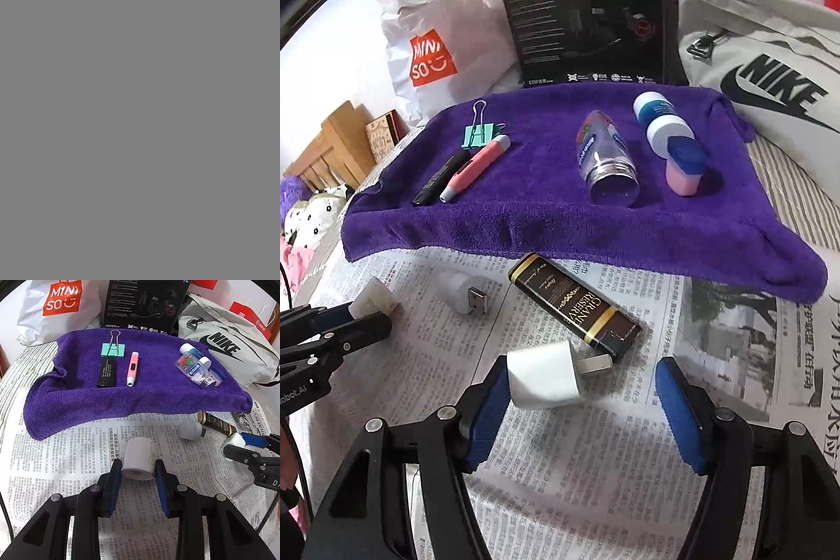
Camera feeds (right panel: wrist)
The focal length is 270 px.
Question: Between the striped bed @ x=796, y=193 and the white charger cube @ x=543, y=375, what's closest to the camera? Format: JSON
Answer: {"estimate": "white charger cube"}

Question: Find the distance between the surface at x=449, y=166 and the camera. In cm, please. Format: JSON
Answer: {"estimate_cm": 22.6}

Question: How far does the camera sit from the dark gold-trimmed box @ x=577, y=306? In cm, please. Format: JSON
Answer: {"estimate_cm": 13.1}

Question: Guess how far the small white USB plug @ x=462, y=293 is from the lens. In cm, please. Format: JSON
Answer: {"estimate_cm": 14.1}

